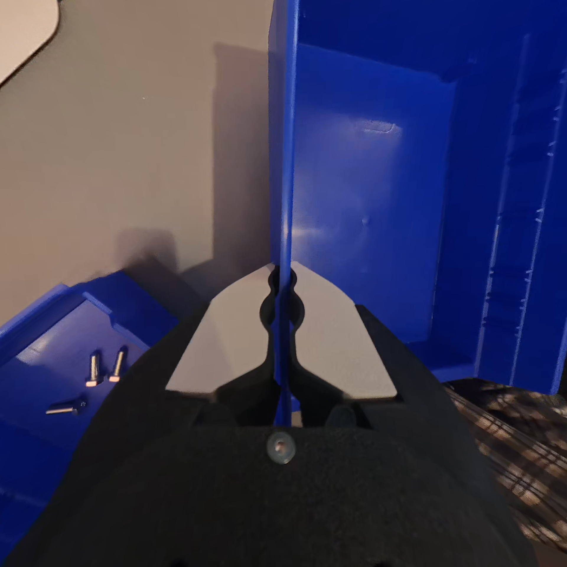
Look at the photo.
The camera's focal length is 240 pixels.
### In terms of distance to the camera, which is greater: the empty blue bin at (367,184) or the point at (275,449)? Answer in a sentence.
Of the empty blue bin at (367,184) and the point at (275,449), the one sitting further away is the empty blue bin at (367,184).

### In terms of distance to the camera, which is greater: the point at (75,88) or the point at (555,403)? Answer in a sentence.
Of the point at (75,88) and the point at (555,403), the one sitting further away is the point at (555,403).

### In terms of distance to the camera, which is greater: the point at (216,423) or the point at (556,348)? Answer in a sentence.
Of the point at (216,423) and the point at (556,348), the one sitting further away is the point at (556,348).

### How far is the point at (62,85) from where the picture was taken? Answer in a sentence.
Seen from the camera, the point at (62,85) lies at a depth of 18.3 cm.

### the camera and the point at (173,60) more than 30 cm apart?
No.

